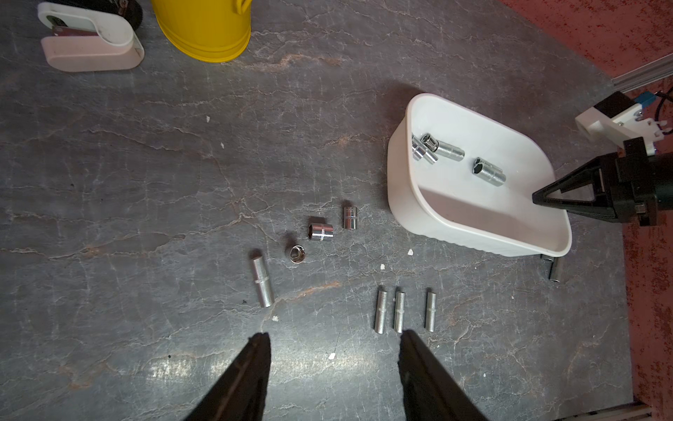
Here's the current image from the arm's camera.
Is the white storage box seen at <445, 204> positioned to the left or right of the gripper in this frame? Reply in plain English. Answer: To bring the tool in line with the white storage box seen at <445, 204>, nudge it right.
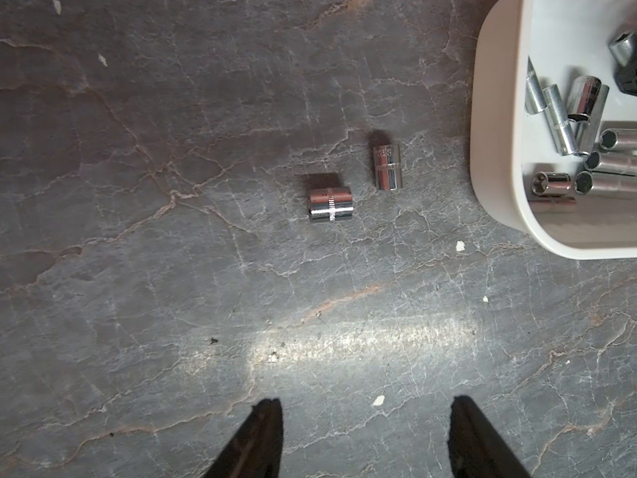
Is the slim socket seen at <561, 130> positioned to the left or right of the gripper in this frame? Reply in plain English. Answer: To bring the tool in line with the slim socket seen at <561, 130>, nudge it right.
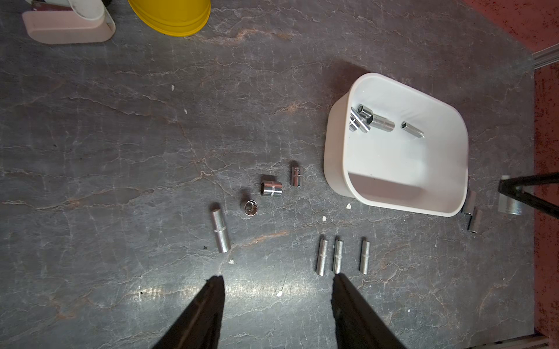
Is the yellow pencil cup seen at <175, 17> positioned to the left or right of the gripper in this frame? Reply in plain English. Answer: To bring the tool in line with the yellow pencil cup seen at <175, 17>, nudge it left.
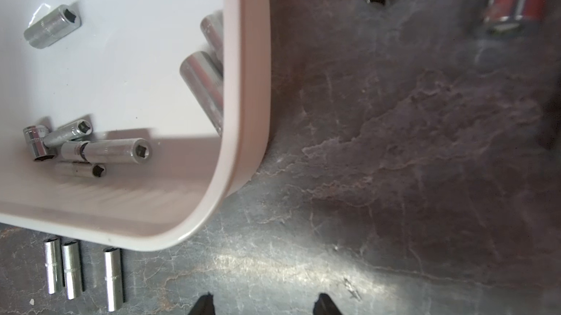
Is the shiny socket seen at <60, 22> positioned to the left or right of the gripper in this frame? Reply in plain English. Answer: To bring the tool in line with the shiny socket seen at <60, 22>, nudge it left.
